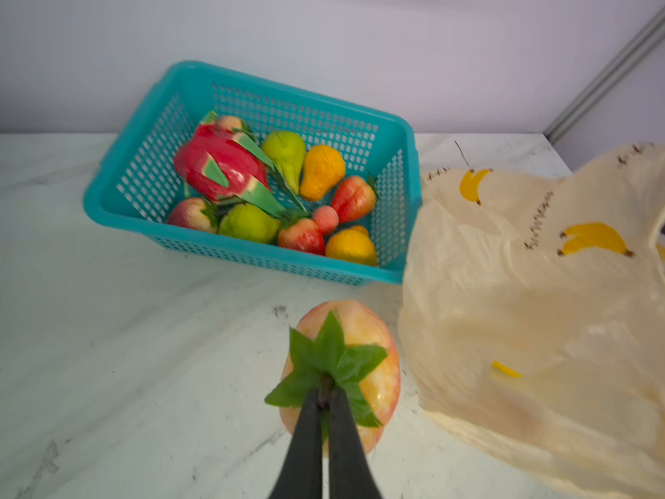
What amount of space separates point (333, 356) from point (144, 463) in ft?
0.96

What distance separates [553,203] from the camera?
0.897ft

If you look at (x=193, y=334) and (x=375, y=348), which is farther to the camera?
(x=193, y=334)

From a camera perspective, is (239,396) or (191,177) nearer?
(239,396)

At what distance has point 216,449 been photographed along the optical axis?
0.930 feet

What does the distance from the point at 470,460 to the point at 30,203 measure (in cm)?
61.8

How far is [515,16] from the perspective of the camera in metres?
0.46

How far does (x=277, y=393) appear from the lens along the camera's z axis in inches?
3.89

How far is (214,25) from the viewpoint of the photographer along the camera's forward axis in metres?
0.37

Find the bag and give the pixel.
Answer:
(540, 302)

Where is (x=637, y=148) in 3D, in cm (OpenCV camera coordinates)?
(24.5, -7.6, 22.9)

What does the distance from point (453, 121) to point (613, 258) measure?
487mm

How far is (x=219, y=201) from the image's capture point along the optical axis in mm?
359

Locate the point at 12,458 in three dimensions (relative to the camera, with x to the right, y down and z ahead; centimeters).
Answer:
(-28.9, 17.7, 24.8)

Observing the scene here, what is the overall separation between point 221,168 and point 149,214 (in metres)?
0.10

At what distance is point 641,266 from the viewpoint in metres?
0.20

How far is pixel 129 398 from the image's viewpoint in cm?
28.6

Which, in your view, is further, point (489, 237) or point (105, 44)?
point (105, 44)
